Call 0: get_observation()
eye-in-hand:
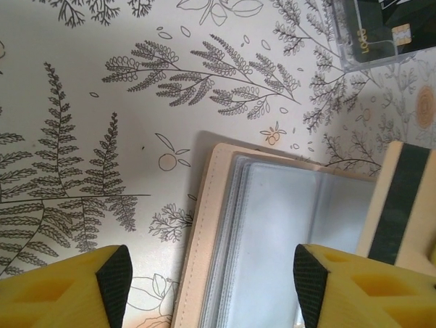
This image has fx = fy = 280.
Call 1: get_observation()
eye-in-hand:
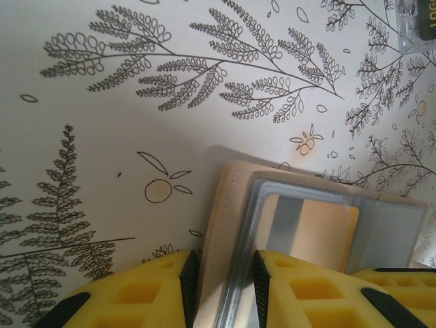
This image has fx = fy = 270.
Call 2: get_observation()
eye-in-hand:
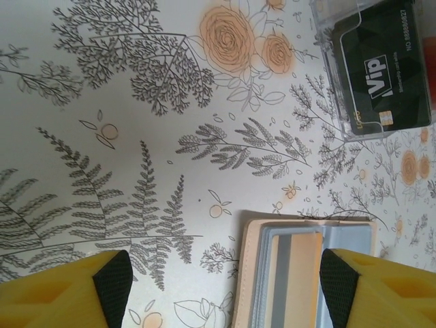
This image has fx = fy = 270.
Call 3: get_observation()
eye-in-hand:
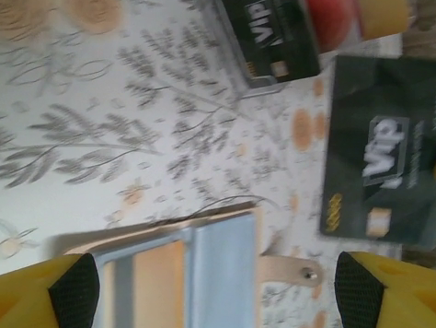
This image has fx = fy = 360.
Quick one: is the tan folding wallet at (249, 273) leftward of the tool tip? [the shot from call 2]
No.
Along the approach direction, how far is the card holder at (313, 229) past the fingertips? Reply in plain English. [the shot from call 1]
Roughly 1.7cm.
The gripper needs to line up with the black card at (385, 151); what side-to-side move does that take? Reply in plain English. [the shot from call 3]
About 7.7cm to the right.
